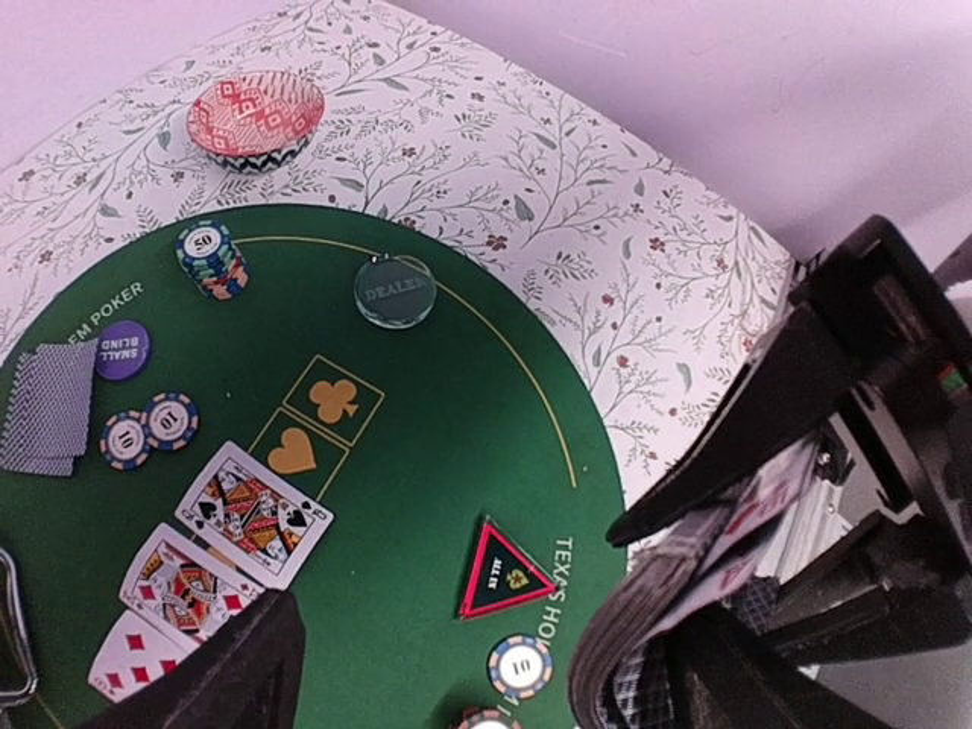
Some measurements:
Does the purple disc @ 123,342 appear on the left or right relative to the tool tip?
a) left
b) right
a
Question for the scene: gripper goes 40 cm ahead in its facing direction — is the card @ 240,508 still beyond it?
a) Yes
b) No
b
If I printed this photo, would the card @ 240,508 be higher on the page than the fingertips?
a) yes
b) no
a
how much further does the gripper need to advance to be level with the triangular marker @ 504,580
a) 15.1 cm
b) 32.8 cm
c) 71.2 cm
a
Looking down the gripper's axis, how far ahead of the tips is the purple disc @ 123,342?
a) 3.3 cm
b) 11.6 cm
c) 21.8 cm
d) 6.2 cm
c
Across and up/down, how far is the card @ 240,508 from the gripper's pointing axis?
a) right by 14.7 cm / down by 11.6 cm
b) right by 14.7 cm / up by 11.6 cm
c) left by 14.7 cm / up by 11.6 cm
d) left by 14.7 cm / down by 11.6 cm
d
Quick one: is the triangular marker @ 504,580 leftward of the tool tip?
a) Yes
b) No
b
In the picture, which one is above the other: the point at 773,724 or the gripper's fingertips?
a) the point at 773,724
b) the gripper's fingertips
b
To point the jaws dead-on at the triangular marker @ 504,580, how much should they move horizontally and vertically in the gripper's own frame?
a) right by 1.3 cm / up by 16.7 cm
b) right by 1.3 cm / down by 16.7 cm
b
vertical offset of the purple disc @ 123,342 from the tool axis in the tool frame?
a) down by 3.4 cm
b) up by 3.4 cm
a
